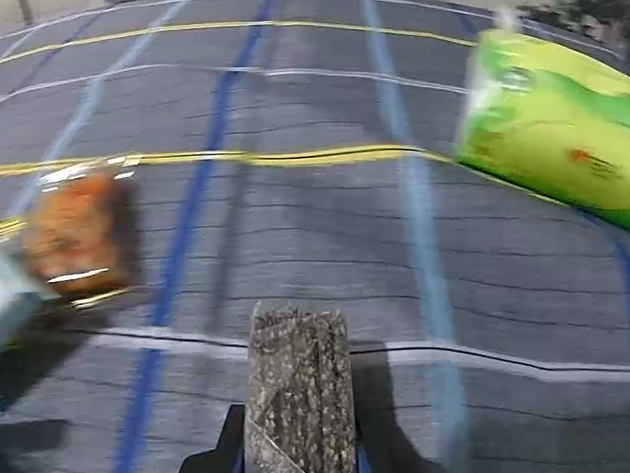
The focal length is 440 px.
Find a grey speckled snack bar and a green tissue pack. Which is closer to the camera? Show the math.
Grey speckled snack bar: pixel (301, 416), depth ≈ 10.0 cm
Green tissue pack: pixel (577, 145), depth ≈ 16.7 cm
Compare the depths: 10.0 < 16.7
Closer: grey speckled snack bar
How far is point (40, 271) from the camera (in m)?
0.152
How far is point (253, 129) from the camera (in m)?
0.225
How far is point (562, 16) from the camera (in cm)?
74.1
